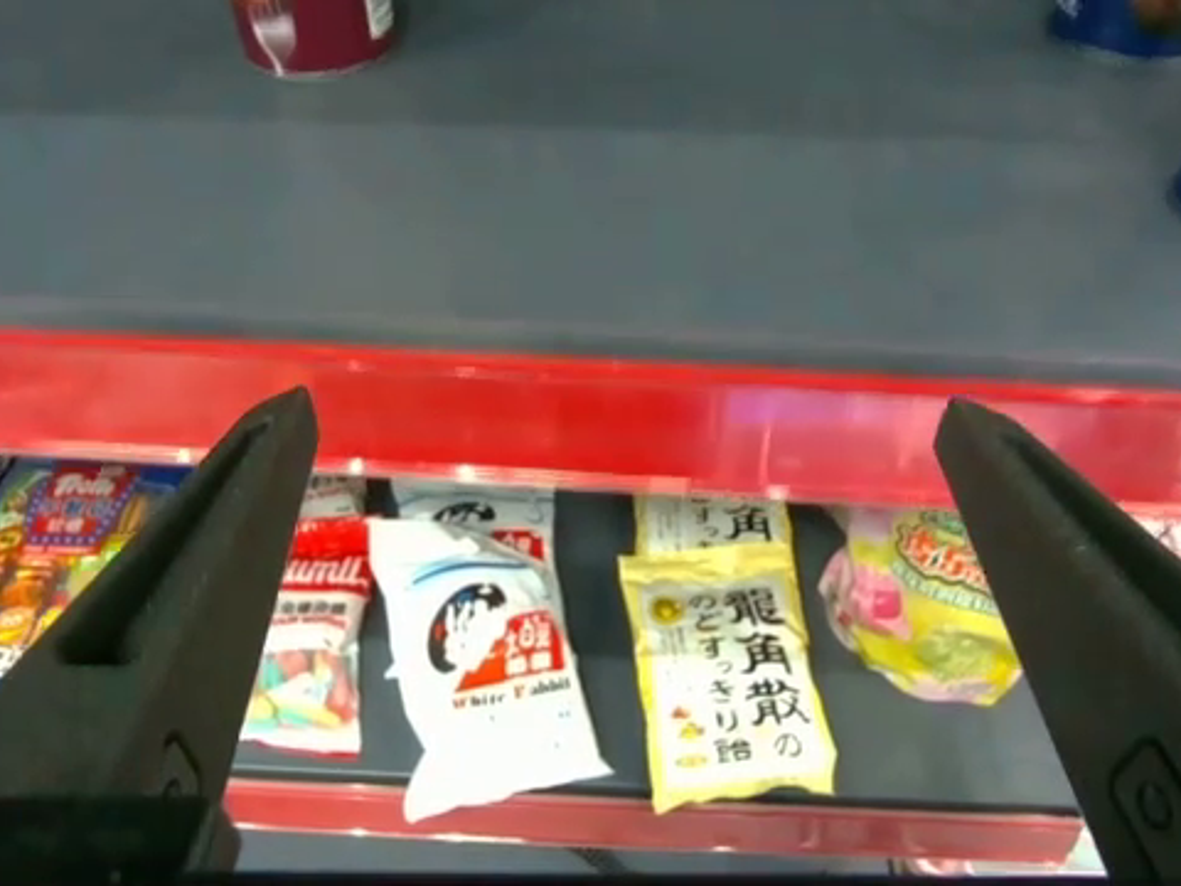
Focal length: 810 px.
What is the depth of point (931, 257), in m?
0.223
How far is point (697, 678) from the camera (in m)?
0.506
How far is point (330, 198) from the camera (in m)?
0.247
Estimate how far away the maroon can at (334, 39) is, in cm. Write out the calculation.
True span ≈ 5.3 cm
Edges: (242, 39), (389, 39)
Span in the image = 389 − 242 = 147 px
Distance from the camera = focal length × true span ÷ span in the image = 810 × 5.3 ÷ 147 = 29.2 cm
